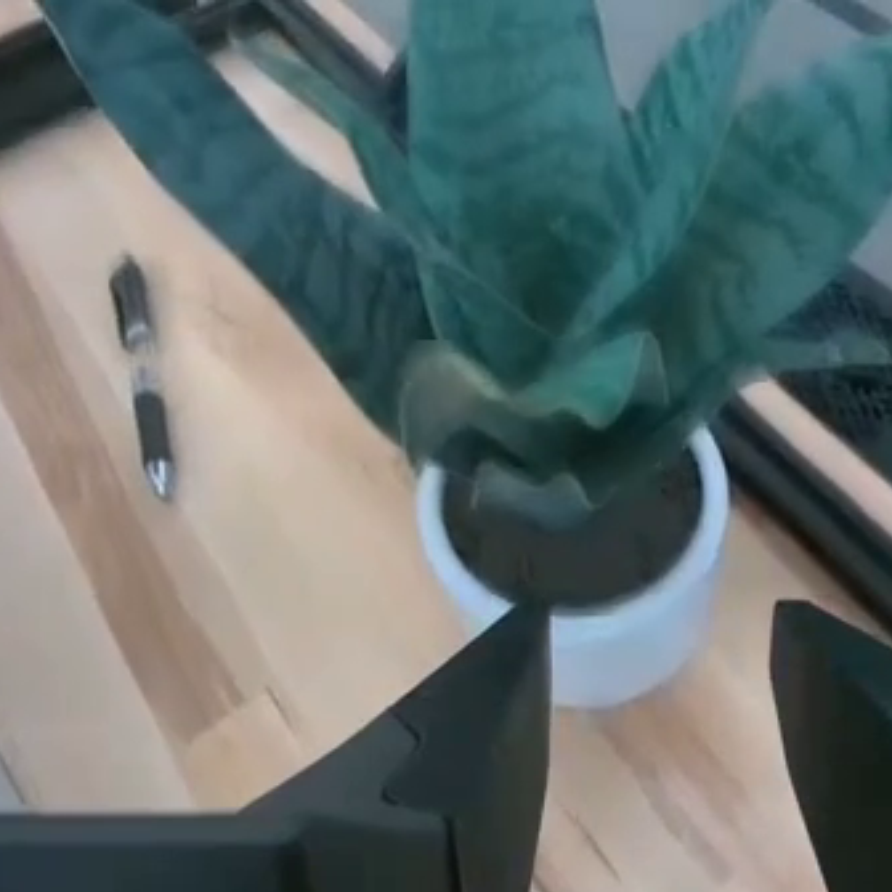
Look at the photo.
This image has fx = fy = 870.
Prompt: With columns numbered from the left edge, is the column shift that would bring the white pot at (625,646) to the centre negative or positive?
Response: negative

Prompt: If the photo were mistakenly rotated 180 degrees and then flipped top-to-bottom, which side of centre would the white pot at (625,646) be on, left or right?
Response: left

